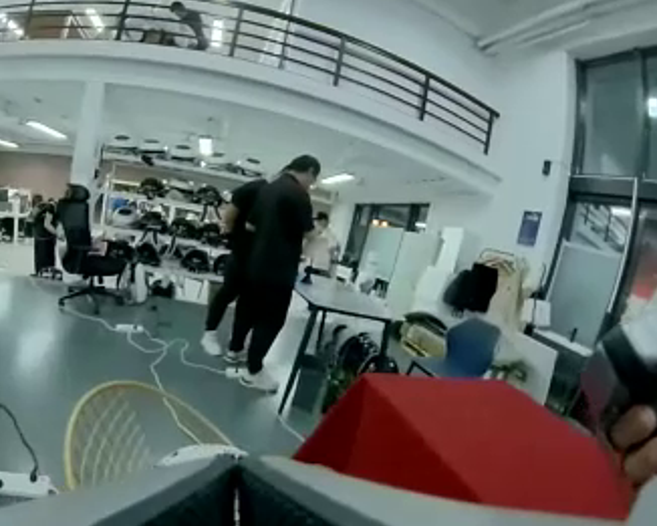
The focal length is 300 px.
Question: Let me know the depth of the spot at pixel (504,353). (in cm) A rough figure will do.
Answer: I'd estimate 307 cm.

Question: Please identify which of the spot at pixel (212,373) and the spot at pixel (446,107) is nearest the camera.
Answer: The spot at pixel (212,373), by the look of it.

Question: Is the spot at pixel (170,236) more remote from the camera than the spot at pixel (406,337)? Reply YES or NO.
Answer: NO.

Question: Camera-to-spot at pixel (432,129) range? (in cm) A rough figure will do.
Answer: 399 cm.

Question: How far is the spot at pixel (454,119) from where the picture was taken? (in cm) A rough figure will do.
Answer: Roughly 441 cm from the viewpoint.

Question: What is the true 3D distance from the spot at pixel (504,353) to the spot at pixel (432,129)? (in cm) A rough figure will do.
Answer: Looks like 280 cm.

